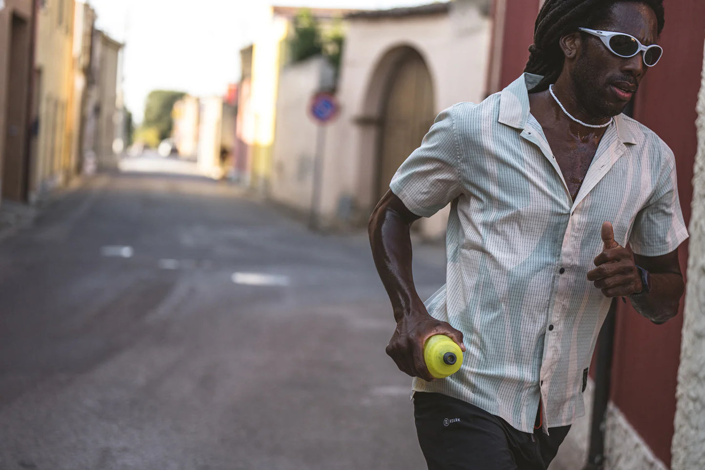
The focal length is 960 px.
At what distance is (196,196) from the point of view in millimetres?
28391

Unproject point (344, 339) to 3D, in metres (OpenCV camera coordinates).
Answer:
(-0.07, 0.89, 8.14)

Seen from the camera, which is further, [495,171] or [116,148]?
[116,148]

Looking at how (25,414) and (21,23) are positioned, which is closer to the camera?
(25,414)

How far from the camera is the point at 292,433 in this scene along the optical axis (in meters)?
5.36

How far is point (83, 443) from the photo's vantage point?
4941 mm

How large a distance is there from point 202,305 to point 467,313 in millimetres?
7065

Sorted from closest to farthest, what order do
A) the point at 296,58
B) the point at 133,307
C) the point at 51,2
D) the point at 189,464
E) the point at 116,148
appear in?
the point at 189,464
the point at 133,307
the point at 51,2
the point at 296,58
the point at 116,148

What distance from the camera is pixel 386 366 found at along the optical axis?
7.30 m

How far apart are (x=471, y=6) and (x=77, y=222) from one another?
7833mm

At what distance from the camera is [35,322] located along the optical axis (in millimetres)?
7867

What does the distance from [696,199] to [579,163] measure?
1.25 meters

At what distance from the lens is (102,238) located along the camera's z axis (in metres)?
14.5

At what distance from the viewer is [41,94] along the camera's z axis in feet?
70.5

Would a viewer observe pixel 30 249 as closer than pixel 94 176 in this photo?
Yes

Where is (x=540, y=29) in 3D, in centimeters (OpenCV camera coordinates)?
(51, -56, 261)

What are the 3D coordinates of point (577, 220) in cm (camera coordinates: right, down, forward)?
(56, -4, 238)

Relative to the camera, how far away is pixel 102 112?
50.2 meters

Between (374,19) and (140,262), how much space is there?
11.0 meters

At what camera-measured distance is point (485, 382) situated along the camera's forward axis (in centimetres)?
240

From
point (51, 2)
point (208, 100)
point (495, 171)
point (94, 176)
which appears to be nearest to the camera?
point (495, 171)

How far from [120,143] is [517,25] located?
60.1 meters

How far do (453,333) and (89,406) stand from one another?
383 centimetres
